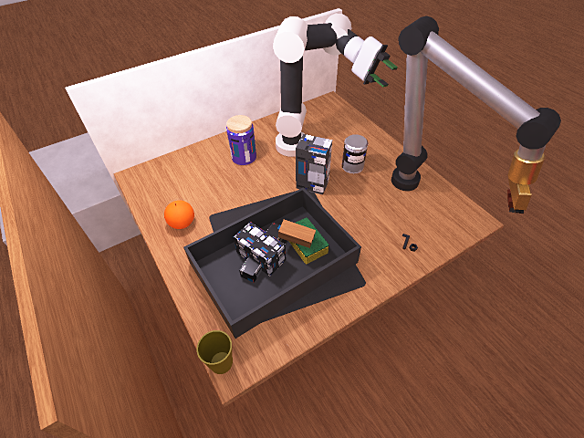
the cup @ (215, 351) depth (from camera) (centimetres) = 87.7
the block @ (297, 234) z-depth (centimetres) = 100.4
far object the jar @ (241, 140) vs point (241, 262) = jar @ (241, 140)
